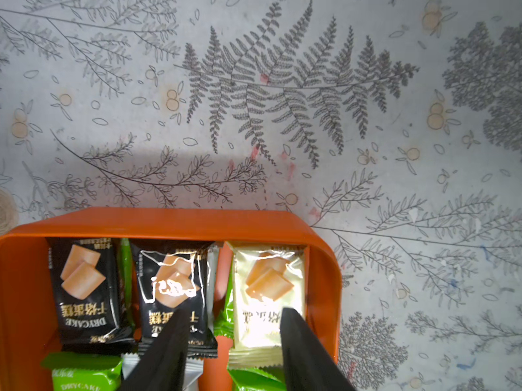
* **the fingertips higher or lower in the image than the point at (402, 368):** higher
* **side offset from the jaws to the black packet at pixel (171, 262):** left by 1.6 inches
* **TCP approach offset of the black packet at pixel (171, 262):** 1.6 inches
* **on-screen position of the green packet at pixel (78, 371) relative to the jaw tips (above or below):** below
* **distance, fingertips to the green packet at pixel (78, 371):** 4.9 inches
